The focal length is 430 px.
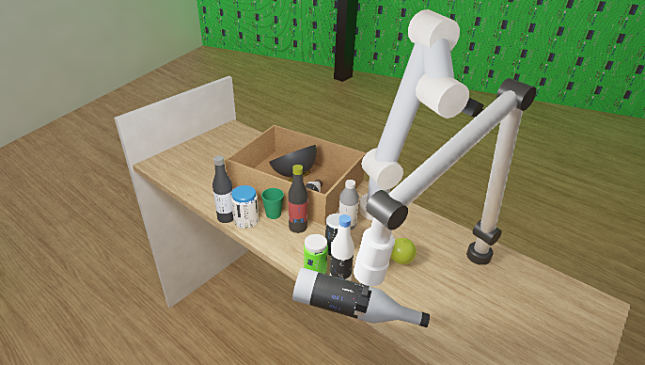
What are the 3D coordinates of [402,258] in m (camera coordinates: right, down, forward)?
(0.229, 0.215, 1.220)

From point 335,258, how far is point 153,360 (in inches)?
49.76

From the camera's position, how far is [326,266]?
120.7 centimetres

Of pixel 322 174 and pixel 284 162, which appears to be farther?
pixel 322 174

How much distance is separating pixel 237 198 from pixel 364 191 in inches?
18.95

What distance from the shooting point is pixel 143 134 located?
5.334 ft

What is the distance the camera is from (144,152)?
5.447ft

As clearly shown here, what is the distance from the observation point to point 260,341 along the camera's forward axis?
2.000 meters

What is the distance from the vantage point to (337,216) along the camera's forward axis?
4.064 feet

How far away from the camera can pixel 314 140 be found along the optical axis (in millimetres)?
1614

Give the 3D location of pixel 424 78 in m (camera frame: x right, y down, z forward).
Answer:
(0.267, -0.272, 1.124)

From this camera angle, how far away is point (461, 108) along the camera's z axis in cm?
111.2

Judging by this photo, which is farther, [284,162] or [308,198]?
[284,162]

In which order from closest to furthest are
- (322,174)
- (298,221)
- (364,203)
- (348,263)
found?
(348,263), (298,221), (364,203), (322,174)

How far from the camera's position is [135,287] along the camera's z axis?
223.1 centimetres

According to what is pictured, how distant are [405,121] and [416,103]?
6.1 centimetres

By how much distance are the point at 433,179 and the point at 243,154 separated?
2.899 ft
